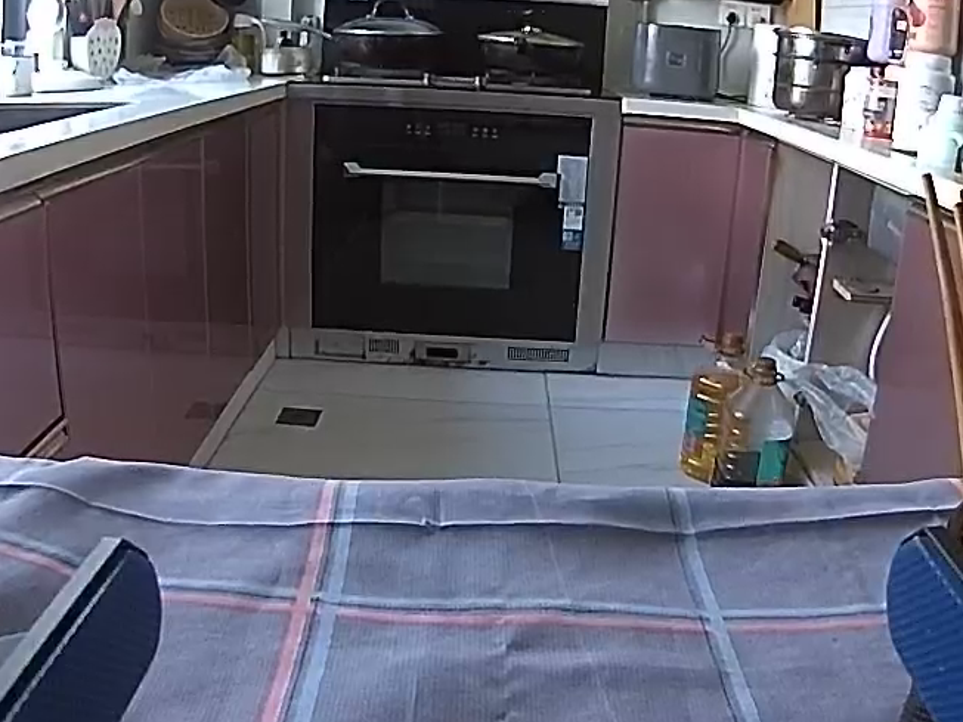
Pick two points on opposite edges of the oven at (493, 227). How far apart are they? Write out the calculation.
Physical span: about 89.5 cm
Endpoints: (288, 219), (610, 233)
Span in pixels = sqrt((610 - 288)^2 + (233 - 219)^2) = 322 px
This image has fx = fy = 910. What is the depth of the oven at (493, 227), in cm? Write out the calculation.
Distance = focal length * physical span / span in pixels = 910 * 89.5 / 322 = 252.9 cm
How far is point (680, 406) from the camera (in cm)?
245.3
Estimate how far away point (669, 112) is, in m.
2.422
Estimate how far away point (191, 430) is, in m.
1.754
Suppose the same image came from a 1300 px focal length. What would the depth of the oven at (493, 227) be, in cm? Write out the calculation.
Distance = focal length * physical span / span in pixels = 1300 * 89.5 / 322 = 361.3 cm
